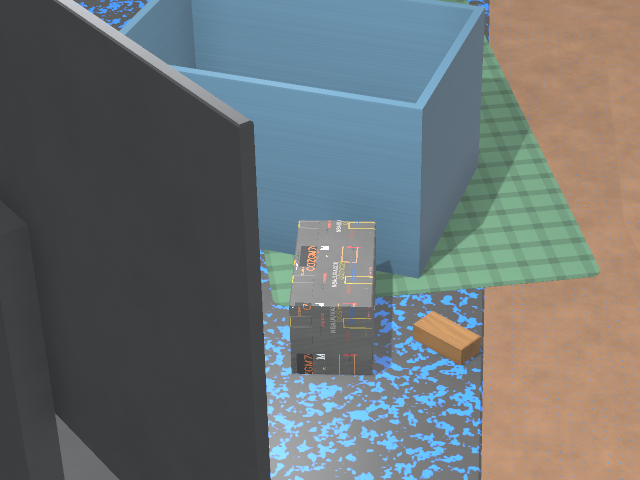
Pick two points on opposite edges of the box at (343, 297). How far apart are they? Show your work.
Actual size ~ 6.6 cm
Edge pixels: (290, 296), (374, 298)
Size in the image = sqrt((374 - 290)**2 + (298 - 296)**2) = 84 px
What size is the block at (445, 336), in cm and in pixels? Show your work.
Actual size ~ 5.6 cm
Edge pixels: (417, 321), (476, 353)
Size in the image = sqrt((476 - 417)**2 + (353 - 321)**2) = 67 px
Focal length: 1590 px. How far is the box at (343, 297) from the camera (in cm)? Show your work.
Depth = focal length * actual size / size in the image = 1590 * 6.6 / 84 = 124.9 cm
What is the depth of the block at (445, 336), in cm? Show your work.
Depth = focal length * actual size / size in the image = 1590 * 5.6 / 67 = 132.9 cm
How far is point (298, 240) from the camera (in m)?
1.323
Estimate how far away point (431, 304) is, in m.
1.363
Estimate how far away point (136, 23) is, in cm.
144.0
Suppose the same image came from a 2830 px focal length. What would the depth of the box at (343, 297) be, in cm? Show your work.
Depth = focal length * actual size / size in the image = 2830 * 6.6 / 84 = 222.4 cm
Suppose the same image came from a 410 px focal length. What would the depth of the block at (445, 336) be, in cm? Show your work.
Depth = focal length * actual size / size in the image = 410 * 5.6 / 67 = 34.3 cm
